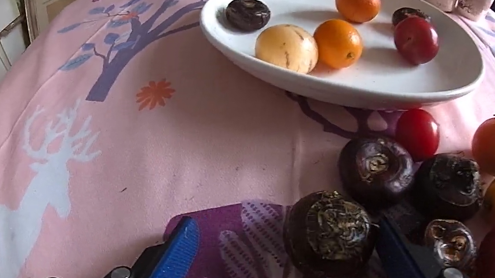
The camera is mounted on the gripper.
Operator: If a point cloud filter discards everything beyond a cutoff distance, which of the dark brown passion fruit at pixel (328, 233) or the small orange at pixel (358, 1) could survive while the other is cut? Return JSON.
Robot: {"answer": "the dark brown passion fruit"}
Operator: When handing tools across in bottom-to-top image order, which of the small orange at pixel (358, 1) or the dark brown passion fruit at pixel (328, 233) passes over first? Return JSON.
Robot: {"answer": "the dark brown passion fruit"}
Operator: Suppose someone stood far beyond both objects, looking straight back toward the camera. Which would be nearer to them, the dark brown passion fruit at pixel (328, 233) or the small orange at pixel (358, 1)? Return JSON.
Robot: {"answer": "the small orange"}
